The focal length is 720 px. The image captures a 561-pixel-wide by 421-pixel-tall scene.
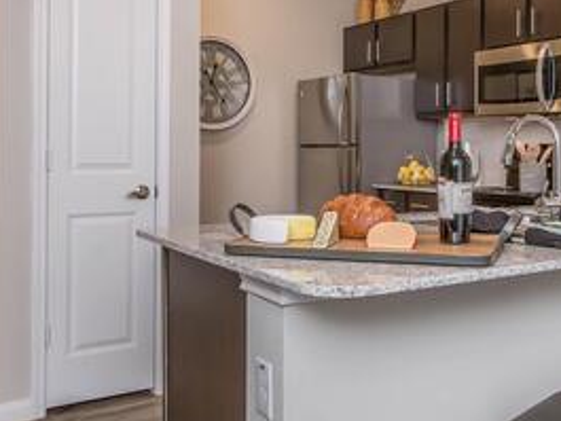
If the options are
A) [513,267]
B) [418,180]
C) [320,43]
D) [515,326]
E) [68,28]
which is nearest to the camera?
[513,267]

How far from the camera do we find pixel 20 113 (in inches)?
122

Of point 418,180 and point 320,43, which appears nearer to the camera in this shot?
point 418,180

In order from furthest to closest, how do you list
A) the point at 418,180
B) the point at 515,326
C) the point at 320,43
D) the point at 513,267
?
1. the point at 320,43
2. the point at 418,180
3. the point at 515,326
4. the point at 513,267

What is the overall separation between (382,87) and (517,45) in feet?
3.60

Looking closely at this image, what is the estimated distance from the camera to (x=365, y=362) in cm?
160

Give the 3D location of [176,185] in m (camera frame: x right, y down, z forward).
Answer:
(-0.49, -0.13, 3.48)

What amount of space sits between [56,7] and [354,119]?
2349 mm

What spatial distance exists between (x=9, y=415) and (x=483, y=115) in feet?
10.2

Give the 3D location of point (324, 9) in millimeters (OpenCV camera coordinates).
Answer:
(363, -1620, 5669)

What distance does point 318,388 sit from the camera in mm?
1539

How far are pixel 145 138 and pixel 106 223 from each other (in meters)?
0.43

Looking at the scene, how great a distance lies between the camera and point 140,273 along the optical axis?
3.42 meters

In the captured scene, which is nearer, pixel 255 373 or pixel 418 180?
pixel 255 373

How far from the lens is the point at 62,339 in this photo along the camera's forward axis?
326 centimetres

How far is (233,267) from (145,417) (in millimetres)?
1874

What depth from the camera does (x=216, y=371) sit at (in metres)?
1.83

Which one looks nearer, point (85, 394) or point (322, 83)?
point (85, 394)

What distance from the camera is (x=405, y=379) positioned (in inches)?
65.4

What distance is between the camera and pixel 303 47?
219 inches

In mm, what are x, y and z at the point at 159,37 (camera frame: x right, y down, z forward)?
(-560, -818, 3369)

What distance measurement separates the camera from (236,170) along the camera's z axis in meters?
5.35

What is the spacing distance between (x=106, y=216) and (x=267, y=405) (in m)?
1.97
